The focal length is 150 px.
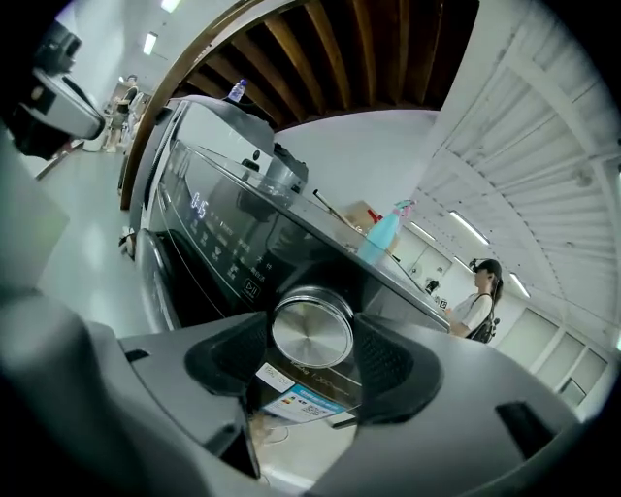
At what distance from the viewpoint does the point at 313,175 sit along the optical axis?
1583 millimetres

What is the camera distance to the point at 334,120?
4.506ft

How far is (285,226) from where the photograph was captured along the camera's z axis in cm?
11.3

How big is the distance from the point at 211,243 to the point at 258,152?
2.274 ft

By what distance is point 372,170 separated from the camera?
141.5cm

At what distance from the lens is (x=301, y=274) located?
11.0 centimetres

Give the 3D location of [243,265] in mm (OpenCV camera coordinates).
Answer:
(-61, 20, 124)

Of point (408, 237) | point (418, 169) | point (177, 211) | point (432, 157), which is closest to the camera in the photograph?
point (177, 211)

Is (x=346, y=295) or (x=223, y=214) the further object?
(x=223, y=214)

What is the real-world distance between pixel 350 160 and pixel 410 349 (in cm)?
172.9

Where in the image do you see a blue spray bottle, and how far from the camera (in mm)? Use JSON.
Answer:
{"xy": [383, 233], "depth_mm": 465}

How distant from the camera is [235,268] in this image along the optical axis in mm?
127

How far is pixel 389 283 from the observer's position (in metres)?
0.096

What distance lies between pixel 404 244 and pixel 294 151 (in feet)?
19.396

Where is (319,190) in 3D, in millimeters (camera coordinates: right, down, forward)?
(97, -597, 1600)

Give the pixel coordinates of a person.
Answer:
[474, 297]

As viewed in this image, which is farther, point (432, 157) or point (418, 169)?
point (432, 157)

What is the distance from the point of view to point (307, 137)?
1.512m

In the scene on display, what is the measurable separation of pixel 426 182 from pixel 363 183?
2.407m
